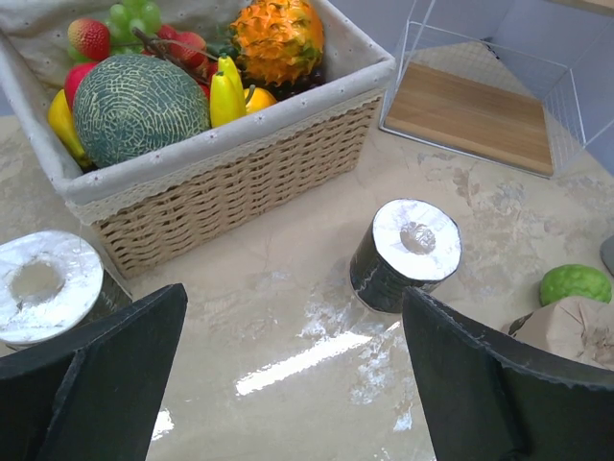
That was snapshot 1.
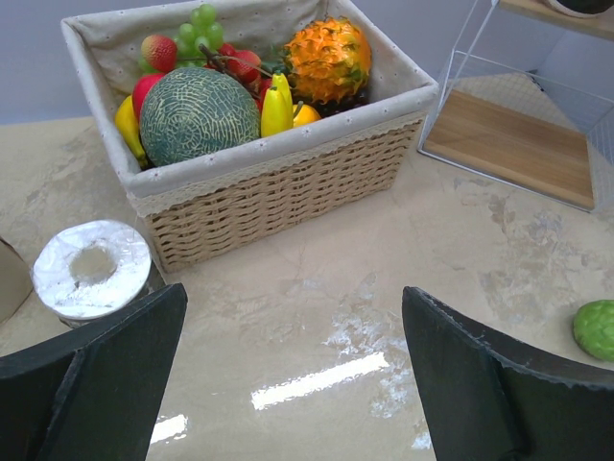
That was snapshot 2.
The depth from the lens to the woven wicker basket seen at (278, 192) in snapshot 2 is forty-two centimetres.
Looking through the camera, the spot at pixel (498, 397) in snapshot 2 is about seven centimetres away.
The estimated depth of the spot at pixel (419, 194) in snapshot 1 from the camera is fifty-six centimetres.
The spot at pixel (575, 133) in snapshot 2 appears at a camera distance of sixty-nine centimetres.
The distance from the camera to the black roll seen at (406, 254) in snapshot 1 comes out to thirty-eight centimetres.
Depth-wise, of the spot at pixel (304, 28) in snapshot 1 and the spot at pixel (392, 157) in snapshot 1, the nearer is the spot at pixel (304, 28) in snapshot 1.
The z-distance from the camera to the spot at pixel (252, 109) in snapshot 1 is forty-three centimetres.
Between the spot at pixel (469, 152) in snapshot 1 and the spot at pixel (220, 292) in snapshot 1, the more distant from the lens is the spot at pixel (469, 152) in snapshot 1.
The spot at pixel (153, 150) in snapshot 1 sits thirty-one centimetres from the camera.
